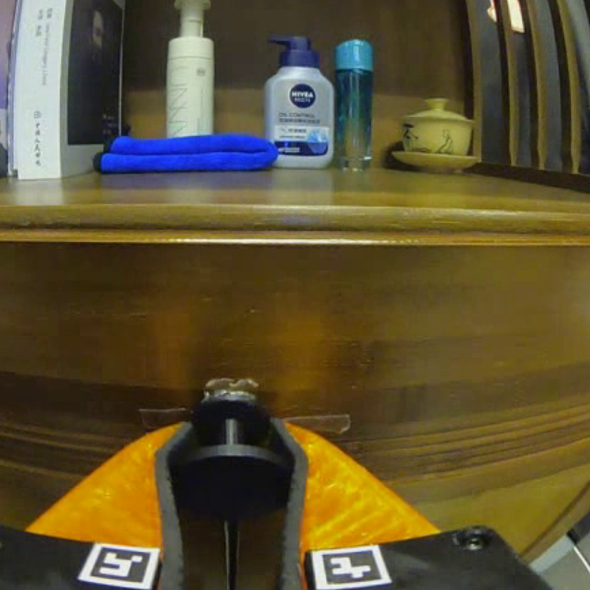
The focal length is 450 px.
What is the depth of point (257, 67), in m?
0.457
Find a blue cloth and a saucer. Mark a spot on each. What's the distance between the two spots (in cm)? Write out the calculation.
Blue cloth: at (223, 151), depth ~ 33.0 cm
Saucer: at (434, 161), depth ~ 38.5 cm
Offset in the image plane ~ 19.6 cm
Depth offset = 38.5 - 33.0 = 5.5 cm
Straight-line distance = sqrt(offset in the image plane**2 + depth offset**2) = sqrt(19.6**2 + 5.5**2) = 20.4 cm
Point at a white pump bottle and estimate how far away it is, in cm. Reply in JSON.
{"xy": [186, 49], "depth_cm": 35.4}
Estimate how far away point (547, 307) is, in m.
0.149
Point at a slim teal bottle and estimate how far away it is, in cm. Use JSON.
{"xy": [350, 52], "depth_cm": 35.8}
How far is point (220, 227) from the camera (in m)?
0.154
